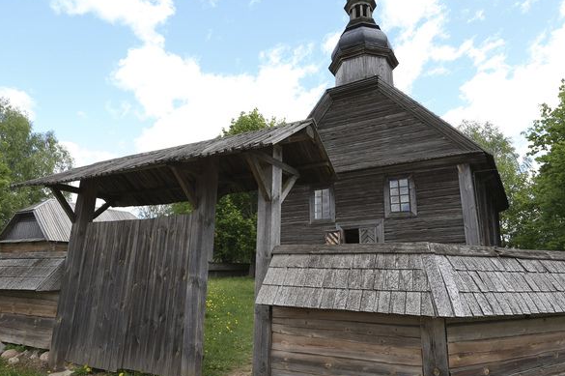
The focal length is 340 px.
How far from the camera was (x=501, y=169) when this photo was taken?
23908mm

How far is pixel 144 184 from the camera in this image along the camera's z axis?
8.58m

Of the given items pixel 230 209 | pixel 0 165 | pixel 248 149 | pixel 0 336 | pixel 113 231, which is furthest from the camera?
pixel 230 209

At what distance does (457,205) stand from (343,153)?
4.62 meters

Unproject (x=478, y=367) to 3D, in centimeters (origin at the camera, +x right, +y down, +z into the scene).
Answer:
(243, 221, 400)

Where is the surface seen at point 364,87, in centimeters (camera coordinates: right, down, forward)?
(329, -397, 1314)

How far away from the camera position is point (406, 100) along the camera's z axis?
39.7 ft

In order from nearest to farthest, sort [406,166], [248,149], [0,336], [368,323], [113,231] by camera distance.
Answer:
[368,323] < [248,149] < [113,231] < [0,336] < [406,166]

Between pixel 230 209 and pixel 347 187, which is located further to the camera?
pixel 230 209

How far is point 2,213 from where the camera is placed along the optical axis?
29.5 m

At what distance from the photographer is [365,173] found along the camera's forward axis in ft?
41.4

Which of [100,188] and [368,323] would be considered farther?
[100,188]

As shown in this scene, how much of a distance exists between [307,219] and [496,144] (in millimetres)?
22606

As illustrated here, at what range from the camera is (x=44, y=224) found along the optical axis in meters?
23.9

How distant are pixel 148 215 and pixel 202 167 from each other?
5432 centimetres

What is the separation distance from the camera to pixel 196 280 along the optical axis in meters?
6.00

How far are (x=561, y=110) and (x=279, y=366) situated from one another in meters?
17.0

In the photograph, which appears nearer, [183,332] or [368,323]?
[368,323]

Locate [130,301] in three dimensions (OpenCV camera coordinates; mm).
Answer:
(-2787, 2110, 6811)

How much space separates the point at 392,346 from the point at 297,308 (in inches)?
56.1

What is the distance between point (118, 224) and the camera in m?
7.46

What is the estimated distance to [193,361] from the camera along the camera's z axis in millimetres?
5720

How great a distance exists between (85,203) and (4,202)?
86.3ft
